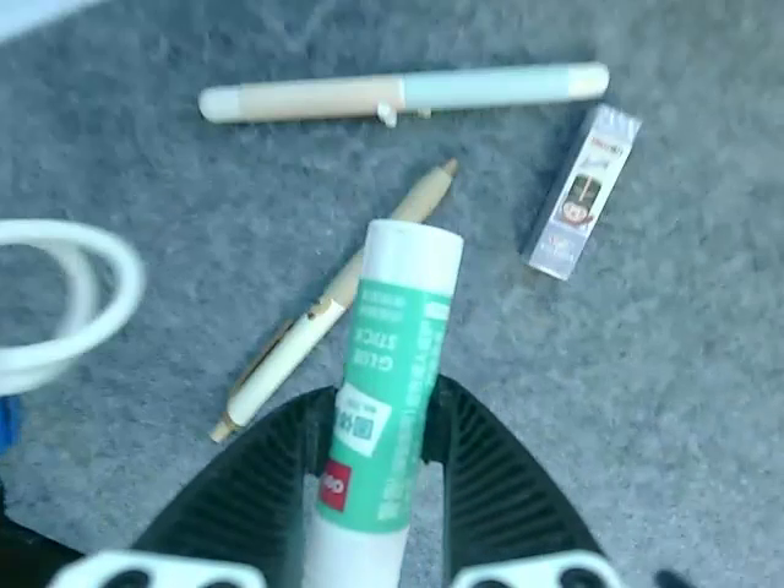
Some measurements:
- When the small box at column 581, row 190 is dragged toward the photo's centre, which side of it leads, right or left?
A) left
B) right
- A
- From the camera's view, the space between the beige pen at column 298, row 337 and the pale blue pen at column 423, row 92 lies on which side of the pale blue pen at column 423, row 92, right or left?
A) right
B) left
- B
- With pixel x increasing to the right, is the image centre's x minus the small box at column 581, row 190's x-coordinate negative or positive?
A) negative
B) positive
- A
